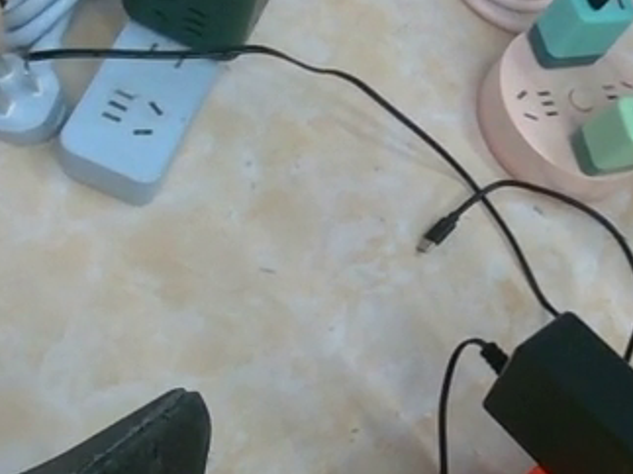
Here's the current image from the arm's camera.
* **distance between the spot at x=377, y=194 and the spot at x=130, y=339 (metres):** 0.143
* **the spot at x=377, y=194 depth from viewpoint (metres):** 0.438
* **depth of the spot at x=298, y=341 (metres):** 0.394
* **the spot at x=304, y=384 ↔ the spot at x=298, y=341 distance (metres):** 0.021
* **depth to the spot at x=240, y=249 (metres):** 0.406
